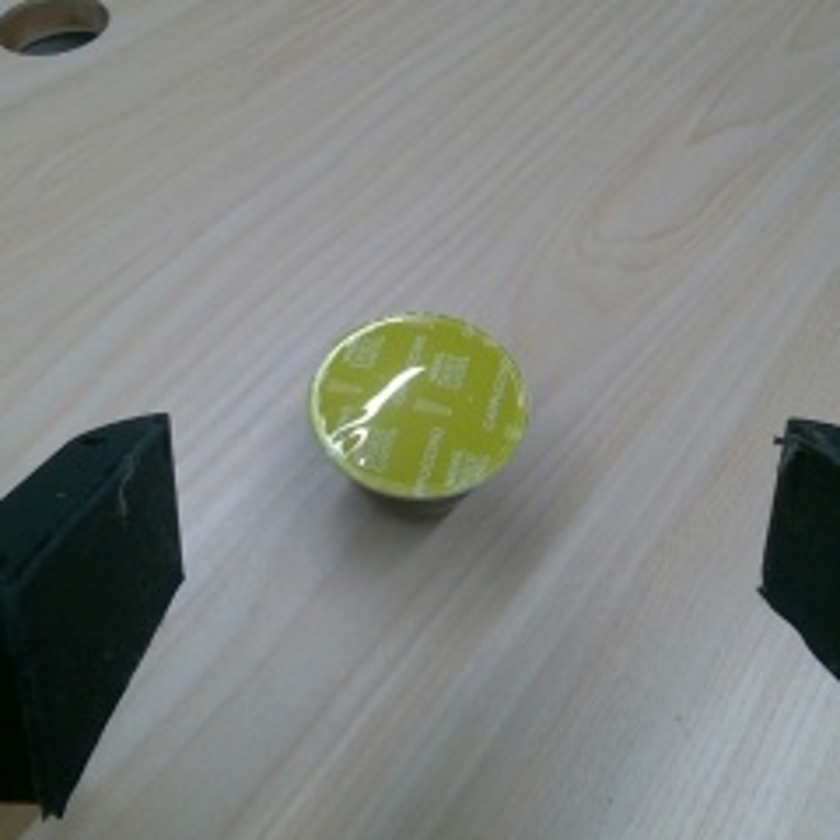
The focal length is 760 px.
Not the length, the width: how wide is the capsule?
2.0 inches
